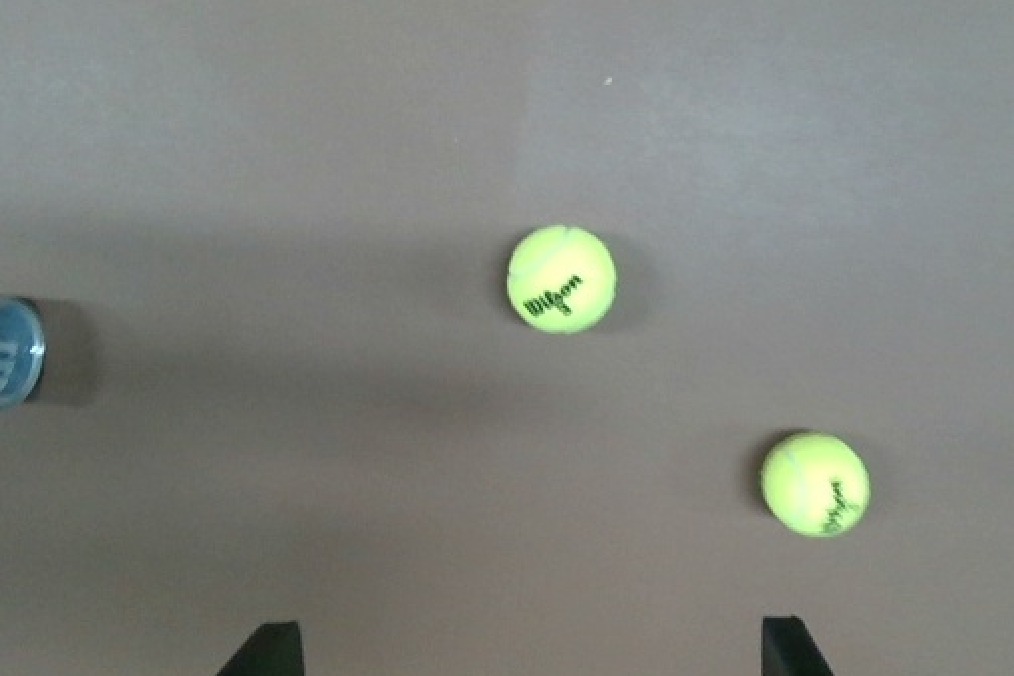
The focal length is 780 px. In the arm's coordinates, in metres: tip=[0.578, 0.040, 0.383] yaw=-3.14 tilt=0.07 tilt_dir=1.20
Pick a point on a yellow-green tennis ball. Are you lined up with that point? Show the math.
Yellow-green tennis ball: pixel (560, 266)
Going straight down, the gripper lands at: (577, 335)
Error right in the image ≈ -0.008 m
Error up in the image ≈ 0.053 m
Image right, in the arm's axes = (cos(yaw), sin(yaw)) = (cos(-3.14), sin(-3.14)) = (-1.000, -0.002)
Image up, in the arm's axes = (-sin(yaw), cos(yaw)) = (0.002, -1.000)
Move = error right × image right + error up × image up = -0.008 × (-1.000, -0.002) + 0.053 × (0.002, -1.000) = (0.008, -0.053) m
New position = tip + move = (0.578, 0.040) + (0.008, -0.053) = (0.586, -0.013) m
Length of the move = √(0.008² + (-0.053)²) = 0.054 m
Lined up (within 0.02 m)? 0.054 ≥ 0.02, so no
